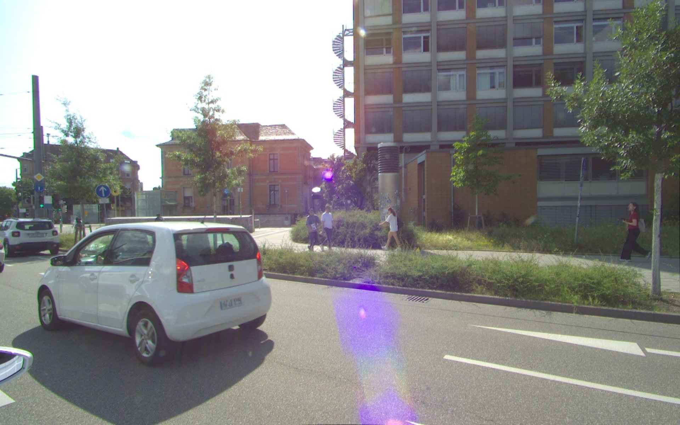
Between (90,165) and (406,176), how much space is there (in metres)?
20.9

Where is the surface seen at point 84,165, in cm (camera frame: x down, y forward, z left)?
(-273, 1843, 1357)

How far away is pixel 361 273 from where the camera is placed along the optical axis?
28.0ft

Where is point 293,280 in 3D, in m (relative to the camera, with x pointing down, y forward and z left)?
(1.51, 8.84, 1.18)

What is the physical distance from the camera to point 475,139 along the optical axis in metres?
15.5

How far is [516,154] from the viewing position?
67.1 ft

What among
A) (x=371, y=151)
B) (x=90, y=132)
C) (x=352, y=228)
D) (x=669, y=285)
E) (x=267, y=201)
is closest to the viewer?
(x=669, y=285)

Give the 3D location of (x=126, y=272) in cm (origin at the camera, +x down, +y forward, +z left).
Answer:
(57, 386, 237)

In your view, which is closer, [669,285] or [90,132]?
[669,285]

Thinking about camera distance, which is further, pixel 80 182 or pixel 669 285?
pixel 80 182

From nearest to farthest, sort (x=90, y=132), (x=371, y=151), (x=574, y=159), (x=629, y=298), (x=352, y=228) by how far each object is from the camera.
(x=629, y=298) → (x=352, y=228) → (x=90, y=132) → (x=574, y=159) → (x=371, y=151)

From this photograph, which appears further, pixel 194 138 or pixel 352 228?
pixel 352 228

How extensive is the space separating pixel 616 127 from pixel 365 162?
25128mm

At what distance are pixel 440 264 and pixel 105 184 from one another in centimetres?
1583

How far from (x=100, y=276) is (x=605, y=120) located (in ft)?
25.1

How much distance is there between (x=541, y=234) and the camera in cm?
1392

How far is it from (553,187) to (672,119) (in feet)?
54.2

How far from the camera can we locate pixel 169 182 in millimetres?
48576

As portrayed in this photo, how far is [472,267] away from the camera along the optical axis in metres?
7.72

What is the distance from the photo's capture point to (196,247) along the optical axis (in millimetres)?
3693

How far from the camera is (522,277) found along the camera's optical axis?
6.47 m

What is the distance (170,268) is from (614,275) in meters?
6.94

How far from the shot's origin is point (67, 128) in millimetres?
17987
